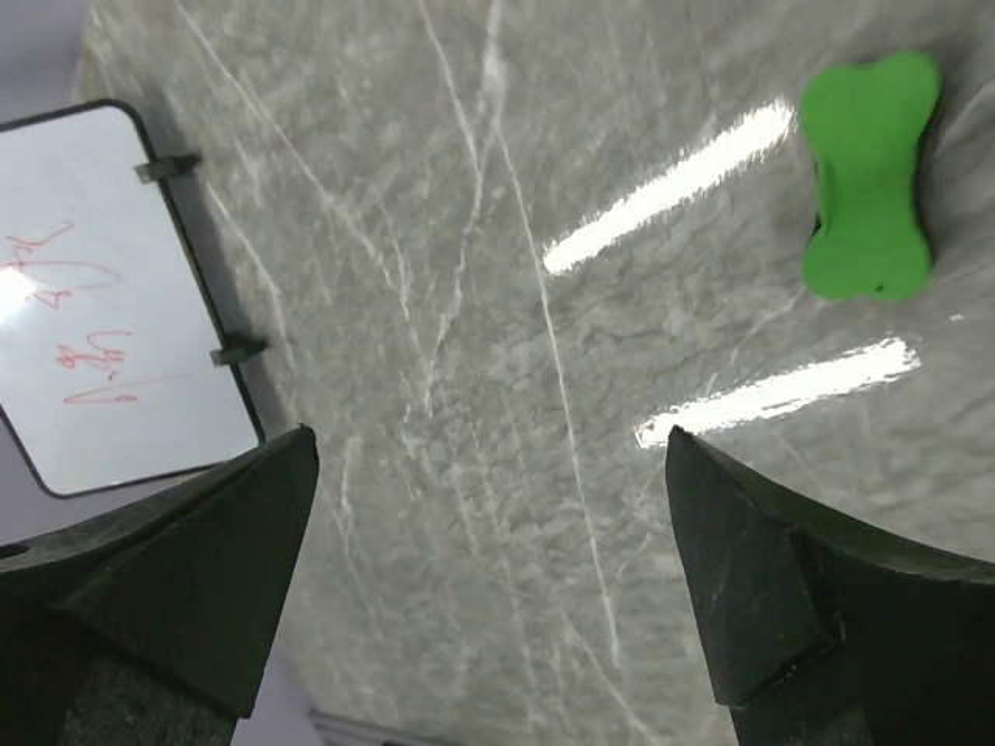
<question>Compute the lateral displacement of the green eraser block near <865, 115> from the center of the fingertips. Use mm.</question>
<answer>Roughly 111 mm to the right.</answer>
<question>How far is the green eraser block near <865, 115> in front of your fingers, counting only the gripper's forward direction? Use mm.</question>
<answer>93 mm.</answer>
